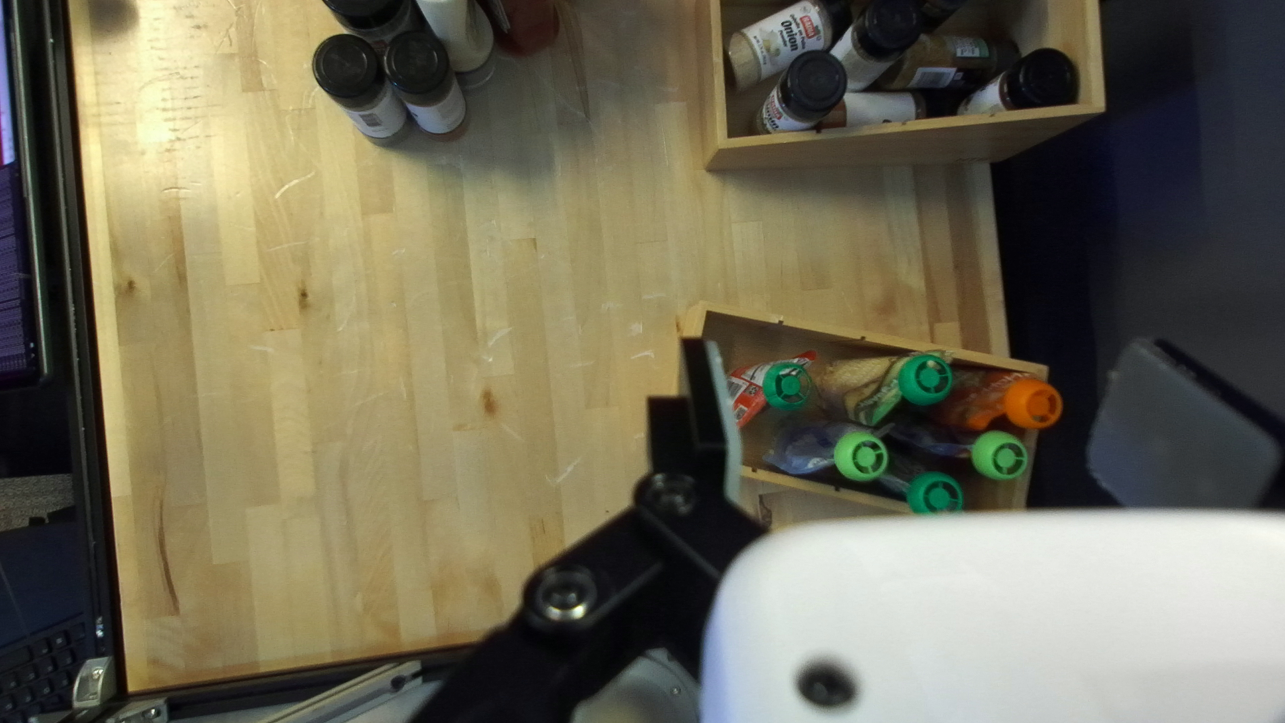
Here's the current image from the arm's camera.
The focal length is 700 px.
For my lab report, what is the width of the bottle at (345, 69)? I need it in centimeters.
3.8cm
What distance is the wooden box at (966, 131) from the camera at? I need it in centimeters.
53.2cm
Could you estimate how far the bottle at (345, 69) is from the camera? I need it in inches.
18.8in
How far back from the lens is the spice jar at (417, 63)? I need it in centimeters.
48.1cm
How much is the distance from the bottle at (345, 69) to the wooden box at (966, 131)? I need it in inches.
17.8in
